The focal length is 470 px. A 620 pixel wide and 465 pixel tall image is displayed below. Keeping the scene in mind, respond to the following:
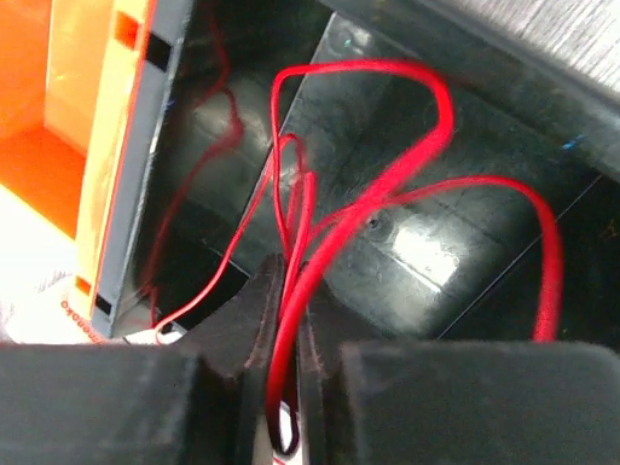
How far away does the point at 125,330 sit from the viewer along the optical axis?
167mm

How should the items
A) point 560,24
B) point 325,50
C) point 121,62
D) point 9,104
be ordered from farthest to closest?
point 9,104
point 325,50
point 560,24
point 121,62

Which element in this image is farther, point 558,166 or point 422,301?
point 422,301

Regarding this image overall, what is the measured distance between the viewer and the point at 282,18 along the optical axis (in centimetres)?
12.3

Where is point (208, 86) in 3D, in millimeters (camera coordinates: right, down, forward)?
(-25, -36, 115)

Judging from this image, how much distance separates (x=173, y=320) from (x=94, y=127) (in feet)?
0.336

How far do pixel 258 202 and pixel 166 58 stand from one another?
0.360ft

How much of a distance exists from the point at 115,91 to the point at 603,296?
0.390 feet

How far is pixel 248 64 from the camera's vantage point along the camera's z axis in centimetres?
12.5

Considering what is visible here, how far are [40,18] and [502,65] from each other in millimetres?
207

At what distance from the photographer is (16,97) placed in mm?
214

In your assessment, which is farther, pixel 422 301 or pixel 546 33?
pixel 422 301

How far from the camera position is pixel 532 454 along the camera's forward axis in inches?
1.23

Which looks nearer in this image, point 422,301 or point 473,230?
point 473,230

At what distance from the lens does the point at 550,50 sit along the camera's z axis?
13.5 centimetres

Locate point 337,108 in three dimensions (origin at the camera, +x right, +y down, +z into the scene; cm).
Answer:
(1.0, -4.5, 16.9)

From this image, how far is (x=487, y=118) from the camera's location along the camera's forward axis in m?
0.149

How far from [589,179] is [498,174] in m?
0.026

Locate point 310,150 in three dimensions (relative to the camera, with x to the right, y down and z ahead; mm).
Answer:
(0, -32, 182)

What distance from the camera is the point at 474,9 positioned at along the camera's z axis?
0.452 ft

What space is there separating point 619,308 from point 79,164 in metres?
0.229

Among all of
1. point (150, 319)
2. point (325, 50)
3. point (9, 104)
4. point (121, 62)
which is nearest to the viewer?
point (121, 62)

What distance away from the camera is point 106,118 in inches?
4.47
